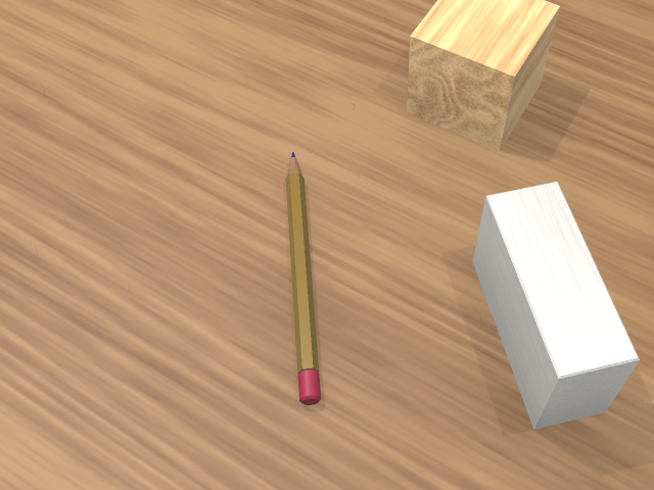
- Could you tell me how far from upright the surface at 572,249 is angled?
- roughly 90 degrees
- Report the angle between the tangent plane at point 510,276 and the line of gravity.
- roughly 0 degrees
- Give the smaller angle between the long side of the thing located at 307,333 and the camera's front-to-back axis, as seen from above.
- roughly 0 degrees
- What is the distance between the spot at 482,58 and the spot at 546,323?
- roughly 0.145 m
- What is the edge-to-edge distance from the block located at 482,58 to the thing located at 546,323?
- roughly 0.063 m
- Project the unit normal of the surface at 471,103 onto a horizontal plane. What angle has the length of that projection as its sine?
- roughly 90 degrees
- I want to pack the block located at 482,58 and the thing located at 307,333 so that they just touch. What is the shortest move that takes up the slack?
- roughly 0.068 m
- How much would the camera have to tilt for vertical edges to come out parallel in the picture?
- roughly 57 degrees
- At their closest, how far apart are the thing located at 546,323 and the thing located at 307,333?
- roughly 0.079 m
